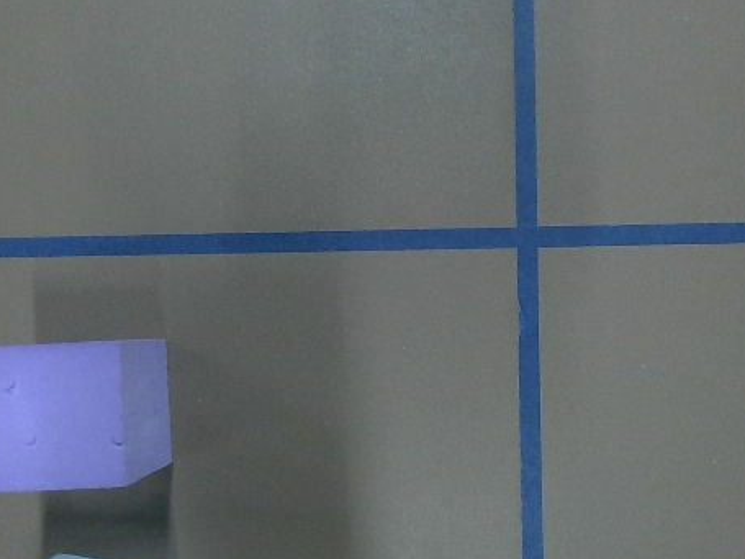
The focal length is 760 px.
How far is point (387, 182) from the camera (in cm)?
36.7
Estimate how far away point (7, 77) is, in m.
0.377
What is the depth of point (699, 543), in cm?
35.6
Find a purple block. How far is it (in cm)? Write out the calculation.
Position in the image: (72, 412)
Edges: (70, 342), (77, 486)
Apparent span = sqrt((77 - 70)^2 + (486 - 342)^2) = 144 px
Physical span: about 5.9 cm
Distance = focal length * physical span / apparent span = 760 * 5.9 / 144 = 31.1 cm
